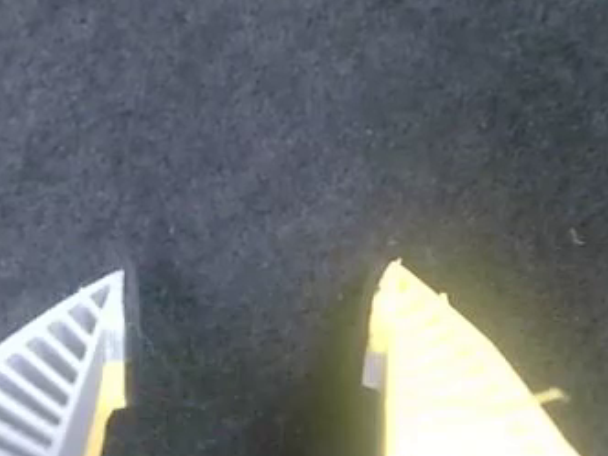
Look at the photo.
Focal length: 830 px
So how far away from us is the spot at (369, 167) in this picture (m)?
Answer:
It's about 0.124 m away.
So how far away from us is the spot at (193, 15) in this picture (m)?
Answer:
It's about 0.112 m away.
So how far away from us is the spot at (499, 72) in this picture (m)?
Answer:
It's about 0.126 m away.
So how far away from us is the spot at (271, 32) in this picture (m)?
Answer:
It's about 0.115 m away.
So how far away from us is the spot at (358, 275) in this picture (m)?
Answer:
It's about 0.128 m away.
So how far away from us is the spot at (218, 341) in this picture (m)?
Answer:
It's about 0.125 m away.
